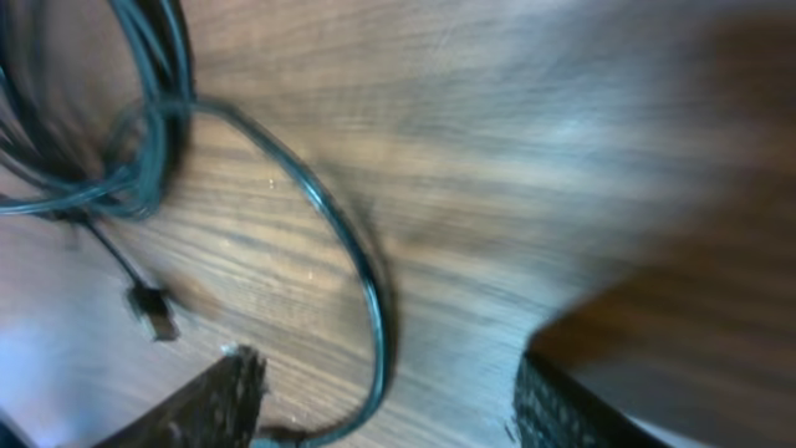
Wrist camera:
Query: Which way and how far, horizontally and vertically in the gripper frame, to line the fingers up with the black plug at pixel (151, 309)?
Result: Left 0.101m, then down 0.030m.
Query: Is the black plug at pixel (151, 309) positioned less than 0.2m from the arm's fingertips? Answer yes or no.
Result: Yes.
